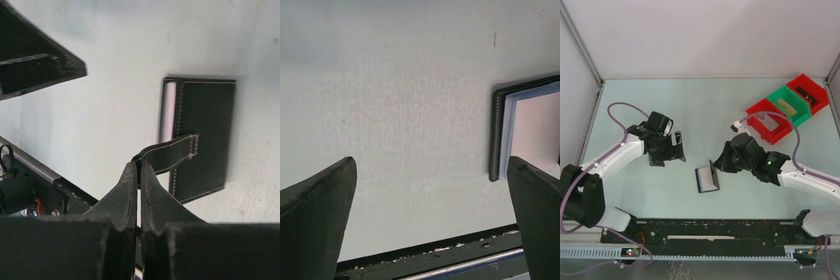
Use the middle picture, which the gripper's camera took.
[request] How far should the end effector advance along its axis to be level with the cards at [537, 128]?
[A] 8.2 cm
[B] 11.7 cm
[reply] A
